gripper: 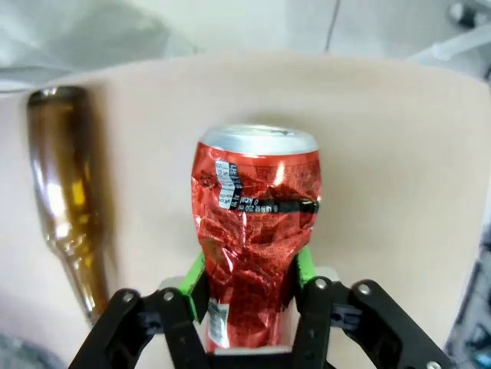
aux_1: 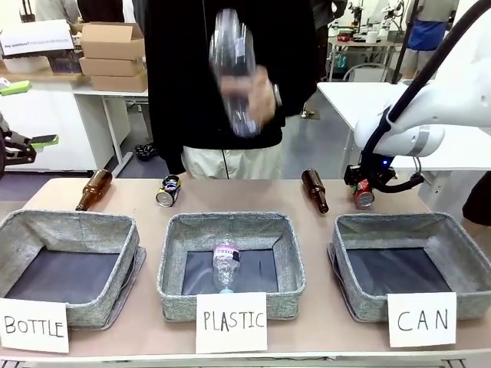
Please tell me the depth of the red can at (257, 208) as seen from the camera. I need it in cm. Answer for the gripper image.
11.2 cm
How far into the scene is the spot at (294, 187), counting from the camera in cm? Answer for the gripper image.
11.3 cm
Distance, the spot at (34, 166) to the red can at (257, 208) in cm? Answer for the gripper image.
15.8 cm
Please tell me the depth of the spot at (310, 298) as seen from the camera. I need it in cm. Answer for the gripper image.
9.6 cm
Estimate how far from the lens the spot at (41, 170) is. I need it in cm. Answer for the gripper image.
15.2 cm
